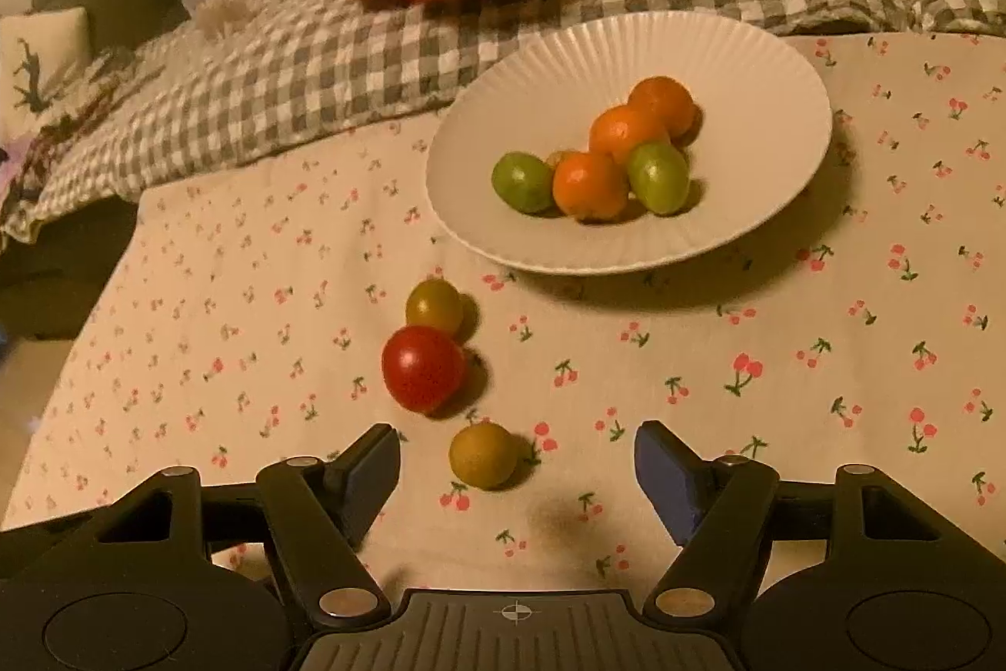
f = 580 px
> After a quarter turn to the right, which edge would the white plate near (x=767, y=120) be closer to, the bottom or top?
Bottom.
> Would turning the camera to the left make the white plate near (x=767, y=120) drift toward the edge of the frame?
Yes.
